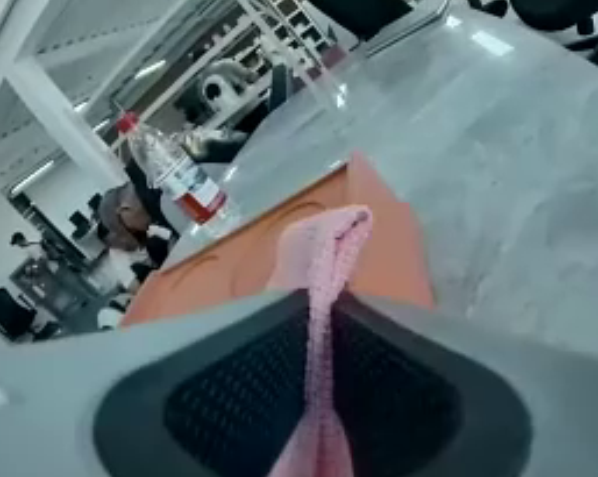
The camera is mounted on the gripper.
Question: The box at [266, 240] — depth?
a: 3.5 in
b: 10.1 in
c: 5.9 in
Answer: b

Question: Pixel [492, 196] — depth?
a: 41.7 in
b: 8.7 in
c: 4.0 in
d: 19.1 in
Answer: b

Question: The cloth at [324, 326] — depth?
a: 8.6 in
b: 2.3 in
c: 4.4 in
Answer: c

